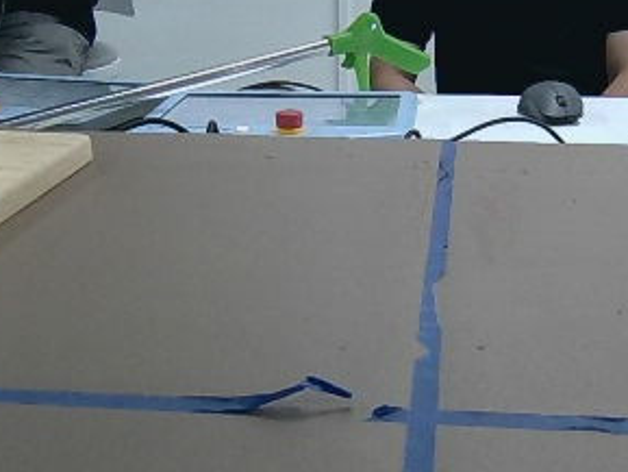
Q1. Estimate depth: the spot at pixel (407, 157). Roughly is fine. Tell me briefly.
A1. It's about 0.68 m away.

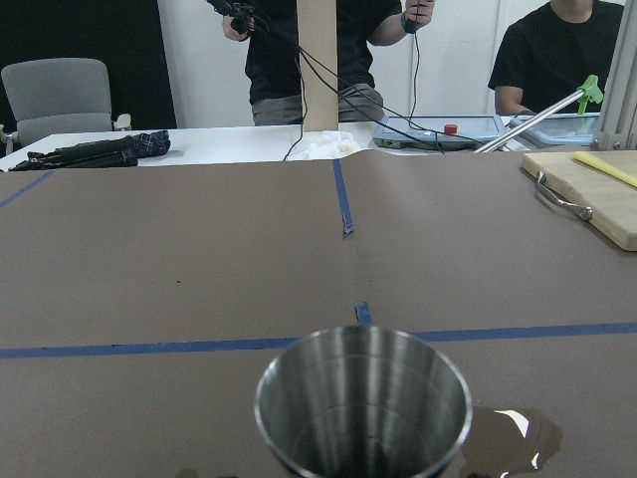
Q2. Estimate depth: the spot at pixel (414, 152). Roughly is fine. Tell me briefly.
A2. It's about 1.03 m away.

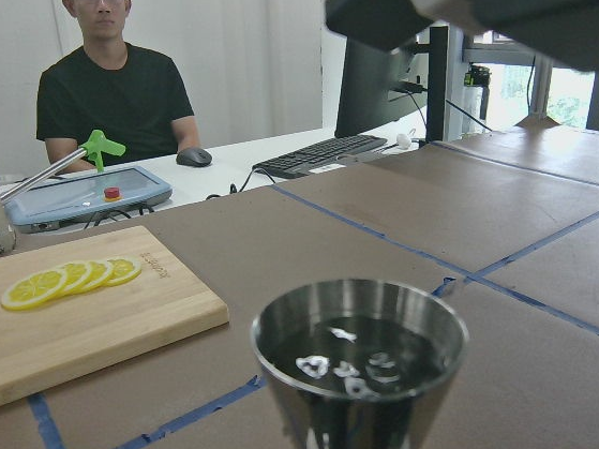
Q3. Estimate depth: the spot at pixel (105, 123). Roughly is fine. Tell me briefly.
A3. It's about 1.64 m away.

